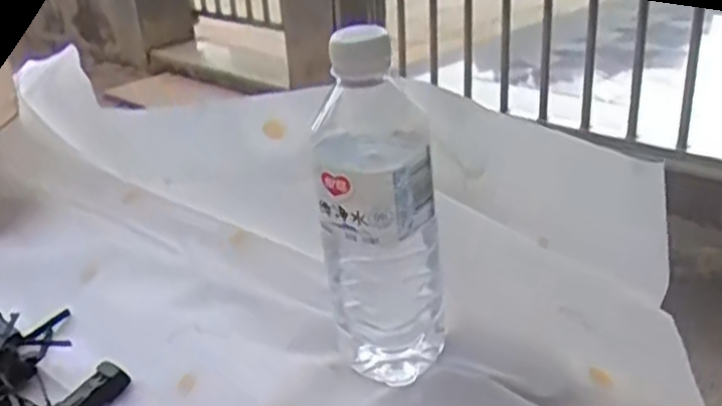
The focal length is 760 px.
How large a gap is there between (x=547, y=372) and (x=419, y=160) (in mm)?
149

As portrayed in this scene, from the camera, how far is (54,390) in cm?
49.2

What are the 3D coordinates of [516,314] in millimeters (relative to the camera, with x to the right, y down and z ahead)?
(89, 64, 438)

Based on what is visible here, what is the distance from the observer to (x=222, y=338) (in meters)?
0.50

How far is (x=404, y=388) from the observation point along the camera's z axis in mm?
463

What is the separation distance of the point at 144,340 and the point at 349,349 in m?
0.14

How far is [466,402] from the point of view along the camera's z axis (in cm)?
43.7

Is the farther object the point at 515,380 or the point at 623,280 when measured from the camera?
the point at 515,380

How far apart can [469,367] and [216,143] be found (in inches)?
8.61

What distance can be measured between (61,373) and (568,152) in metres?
0.37

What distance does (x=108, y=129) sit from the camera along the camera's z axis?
54.5 cm

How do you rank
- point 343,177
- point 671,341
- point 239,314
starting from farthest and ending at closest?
point 239,314, point 343,177, point 671,341

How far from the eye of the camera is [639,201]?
301mm

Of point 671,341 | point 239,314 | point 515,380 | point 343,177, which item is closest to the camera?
point 671,341

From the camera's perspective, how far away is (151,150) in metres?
0.54

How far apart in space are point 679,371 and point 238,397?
240mm

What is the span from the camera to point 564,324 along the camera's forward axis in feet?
1.34

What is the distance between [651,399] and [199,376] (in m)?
0.26

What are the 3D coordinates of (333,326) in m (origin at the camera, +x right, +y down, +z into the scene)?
(-0.018, 0.079, 0.491)

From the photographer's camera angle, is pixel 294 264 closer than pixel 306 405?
No

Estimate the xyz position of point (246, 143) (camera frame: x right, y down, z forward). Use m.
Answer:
(-0.074, -0.039, 0.499)

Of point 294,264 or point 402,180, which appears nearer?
point 402,180

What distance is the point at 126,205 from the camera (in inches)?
26.66
